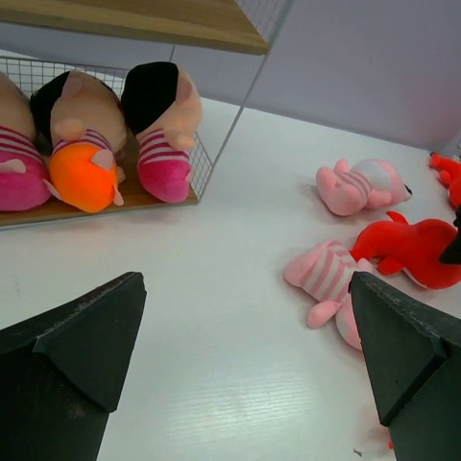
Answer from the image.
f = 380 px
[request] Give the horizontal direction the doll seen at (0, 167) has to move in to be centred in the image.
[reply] Right.
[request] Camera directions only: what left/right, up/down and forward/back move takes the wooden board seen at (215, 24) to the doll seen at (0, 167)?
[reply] 0.206 meters left, then 0.135 meters down, then 0.002 meters forward.
